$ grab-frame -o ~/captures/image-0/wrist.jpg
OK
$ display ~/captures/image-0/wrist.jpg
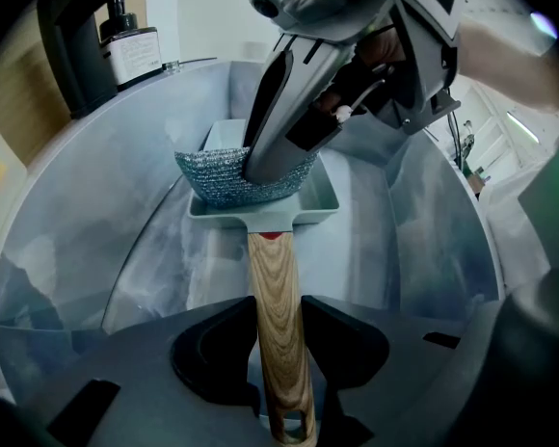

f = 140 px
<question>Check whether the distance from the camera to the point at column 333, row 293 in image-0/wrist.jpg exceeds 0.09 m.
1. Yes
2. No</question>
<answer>1</answer>
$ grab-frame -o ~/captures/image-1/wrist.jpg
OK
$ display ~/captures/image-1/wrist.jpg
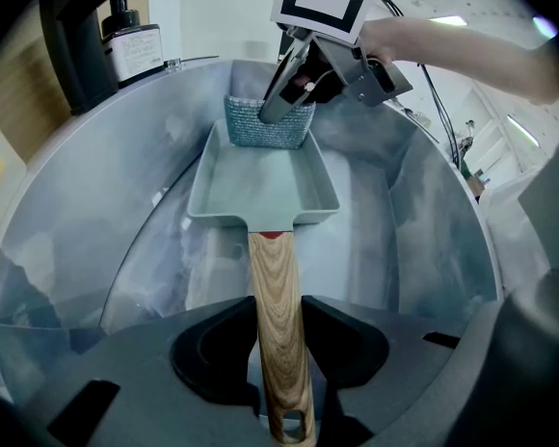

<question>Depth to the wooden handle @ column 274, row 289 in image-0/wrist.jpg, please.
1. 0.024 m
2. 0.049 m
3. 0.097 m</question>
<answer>3</answer>
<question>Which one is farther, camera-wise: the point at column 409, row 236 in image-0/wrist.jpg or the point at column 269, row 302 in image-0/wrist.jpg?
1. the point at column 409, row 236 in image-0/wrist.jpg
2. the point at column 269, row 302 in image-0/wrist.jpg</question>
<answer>1</answer>
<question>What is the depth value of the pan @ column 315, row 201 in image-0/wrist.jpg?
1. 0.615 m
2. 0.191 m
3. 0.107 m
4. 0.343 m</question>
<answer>2</answer>
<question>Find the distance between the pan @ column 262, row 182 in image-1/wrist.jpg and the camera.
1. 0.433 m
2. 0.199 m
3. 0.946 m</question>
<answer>2</answer>
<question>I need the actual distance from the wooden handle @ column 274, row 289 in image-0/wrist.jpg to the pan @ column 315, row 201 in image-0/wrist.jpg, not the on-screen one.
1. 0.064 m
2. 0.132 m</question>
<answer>2</answer>
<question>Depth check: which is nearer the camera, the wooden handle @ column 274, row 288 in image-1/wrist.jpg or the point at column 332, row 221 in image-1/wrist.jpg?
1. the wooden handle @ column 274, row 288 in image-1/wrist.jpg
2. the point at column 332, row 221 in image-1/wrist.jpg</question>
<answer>1</answer>
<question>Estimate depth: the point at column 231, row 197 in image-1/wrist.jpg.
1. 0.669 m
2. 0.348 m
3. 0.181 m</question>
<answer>3</answer>
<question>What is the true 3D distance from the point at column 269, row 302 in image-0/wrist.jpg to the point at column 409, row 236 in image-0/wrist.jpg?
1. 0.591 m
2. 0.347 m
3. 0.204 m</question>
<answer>3</answer>
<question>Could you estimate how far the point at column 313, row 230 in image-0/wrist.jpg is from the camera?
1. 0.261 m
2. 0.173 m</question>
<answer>2</answer>
